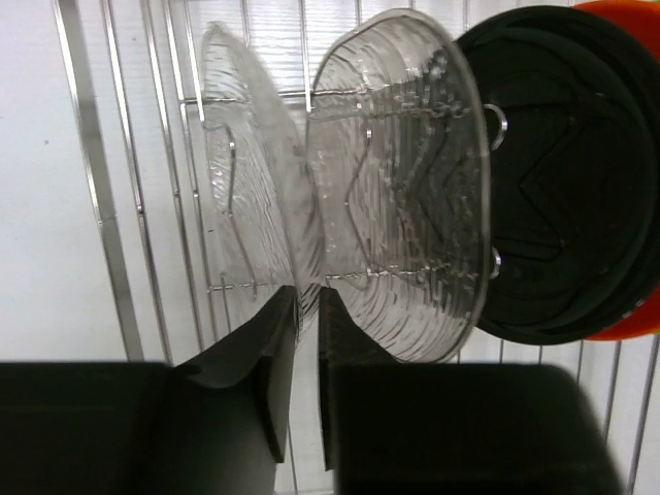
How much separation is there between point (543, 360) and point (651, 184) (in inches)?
8.50

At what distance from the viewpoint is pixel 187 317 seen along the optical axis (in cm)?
27.7

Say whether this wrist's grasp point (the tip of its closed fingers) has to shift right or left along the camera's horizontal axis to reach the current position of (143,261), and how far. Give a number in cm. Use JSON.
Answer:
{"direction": "left", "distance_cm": 11.2}

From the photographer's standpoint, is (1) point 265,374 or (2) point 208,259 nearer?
(1) point 265,374

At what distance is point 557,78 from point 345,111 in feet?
0.29

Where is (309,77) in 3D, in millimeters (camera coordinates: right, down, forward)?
(-7, -105, 243)

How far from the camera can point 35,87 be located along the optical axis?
0.761 ft

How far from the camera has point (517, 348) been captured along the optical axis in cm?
30.6

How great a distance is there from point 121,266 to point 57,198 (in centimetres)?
5.6

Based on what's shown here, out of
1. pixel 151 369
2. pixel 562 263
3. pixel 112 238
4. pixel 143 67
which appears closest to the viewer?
pixel 151 369

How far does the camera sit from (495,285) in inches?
7.86

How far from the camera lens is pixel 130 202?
25.4 centimetres

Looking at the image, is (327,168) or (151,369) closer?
(151,369)

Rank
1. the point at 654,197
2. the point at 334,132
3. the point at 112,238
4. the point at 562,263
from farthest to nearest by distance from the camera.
the point at 112,238
the point at 334,132
the point at 562,263
the point at 654,197

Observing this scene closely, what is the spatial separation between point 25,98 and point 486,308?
0.932 ft

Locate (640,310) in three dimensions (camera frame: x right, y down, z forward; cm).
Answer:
(12.9, 2.4, 16.3)

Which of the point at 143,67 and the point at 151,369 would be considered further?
the point at 143,67

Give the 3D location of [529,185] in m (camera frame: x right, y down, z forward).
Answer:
(0.104, -0.033, 0.202)

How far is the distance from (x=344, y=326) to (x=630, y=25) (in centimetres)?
15.9

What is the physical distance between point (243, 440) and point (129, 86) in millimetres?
237

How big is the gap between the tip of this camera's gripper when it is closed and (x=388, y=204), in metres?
0.06

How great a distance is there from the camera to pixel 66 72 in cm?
23.1

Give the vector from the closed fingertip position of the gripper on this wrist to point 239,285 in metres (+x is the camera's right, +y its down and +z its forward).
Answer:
(-0.050, 0.006, 0.121)

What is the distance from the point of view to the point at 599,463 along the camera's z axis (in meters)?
0.03

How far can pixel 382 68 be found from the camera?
163 mm

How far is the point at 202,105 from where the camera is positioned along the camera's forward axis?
0.796 feet

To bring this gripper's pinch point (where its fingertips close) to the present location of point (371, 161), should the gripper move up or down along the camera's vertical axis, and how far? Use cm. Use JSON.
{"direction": "up", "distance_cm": 5.7}
